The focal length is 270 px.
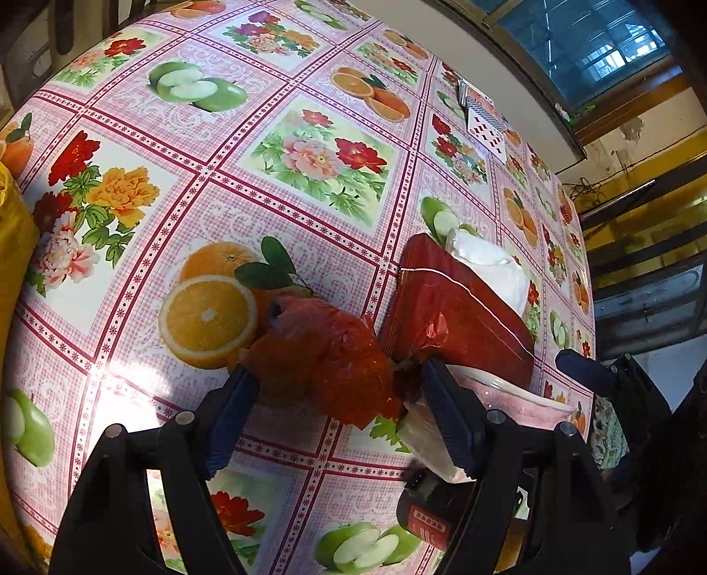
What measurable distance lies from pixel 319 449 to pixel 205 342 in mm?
80

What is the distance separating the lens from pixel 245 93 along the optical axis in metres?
0.156

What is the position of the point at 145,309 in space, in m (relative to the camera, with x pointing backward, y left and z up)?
(-0.106, 0.093, -0.009)

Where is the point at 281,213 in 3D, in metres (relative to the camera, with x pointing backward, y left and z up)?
(-0.149, 0.033, 0.044)

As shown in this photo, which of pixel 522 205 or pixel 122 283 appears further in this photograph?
pixel 522 205

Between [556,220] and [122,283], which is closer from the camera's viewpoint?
[122,283]

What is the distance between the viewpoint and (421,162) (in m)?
0.218

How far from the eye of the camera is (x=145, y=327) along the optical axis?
4.11 inches

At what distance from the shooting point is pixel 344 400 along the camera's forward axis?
0.352 ft

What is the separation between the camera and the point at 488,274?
0.182 meters

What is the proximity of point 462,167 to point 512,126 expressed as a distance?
13.35 inches

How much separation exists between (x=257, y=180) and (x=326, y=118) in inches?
3.49

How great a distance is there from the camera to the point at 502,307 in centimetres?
17.3

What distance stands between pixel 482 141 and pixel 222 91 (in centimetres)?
33.1

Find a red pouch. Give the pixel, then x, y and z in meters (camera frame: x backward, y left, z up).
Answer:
[460,317], at (-0.149, -0.071, -0.016)

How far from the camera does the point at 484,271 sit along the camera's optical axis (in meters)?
0.181

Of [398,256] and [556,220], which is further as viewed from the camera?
[556,220]

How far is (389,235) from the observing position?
0.179m
